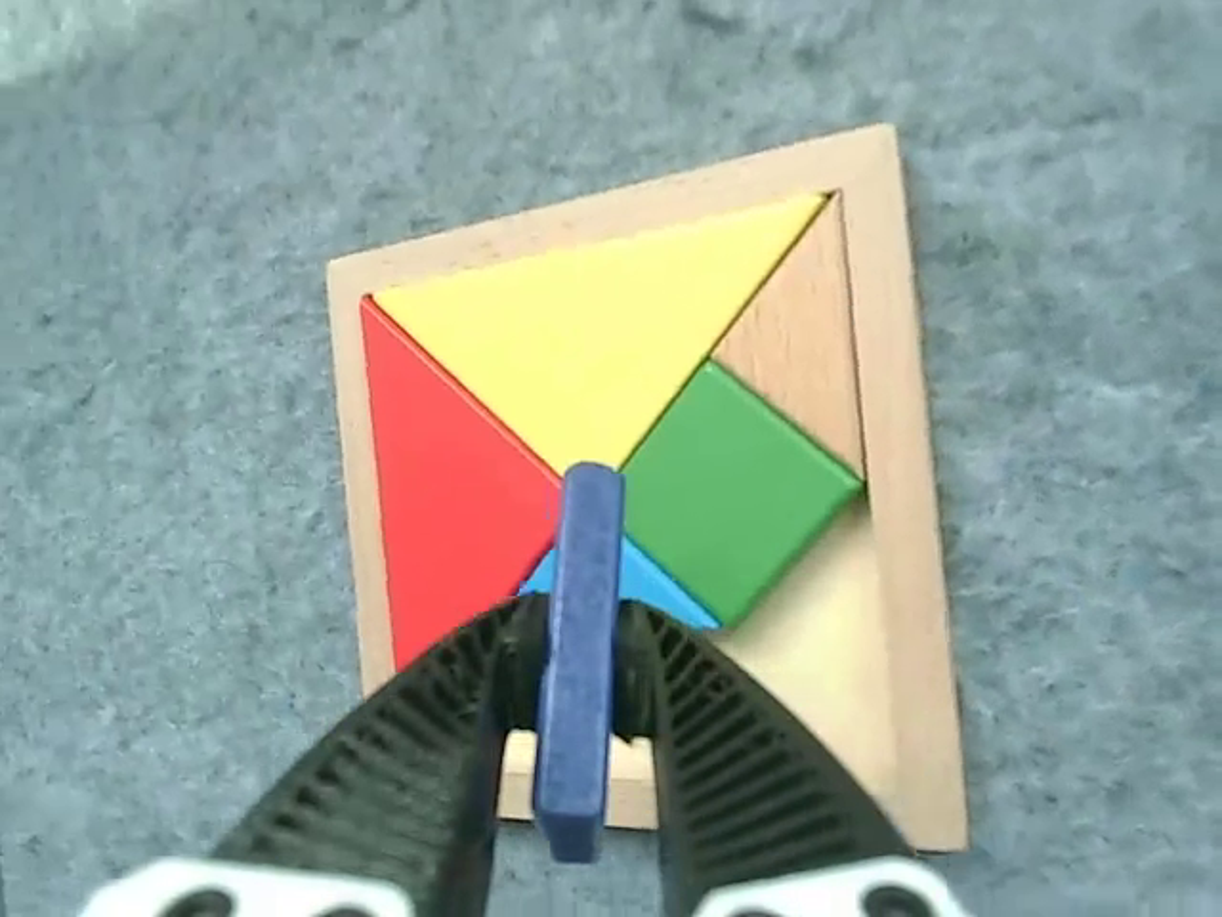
- breadth of the green square: 3.4cm.
- farther item, the large red triangle at [468, 501] vs the green square: The large red triangle.
- est. distance the large red triangle at [468, 501] to the green square at [732, 491]: 5.6cm.
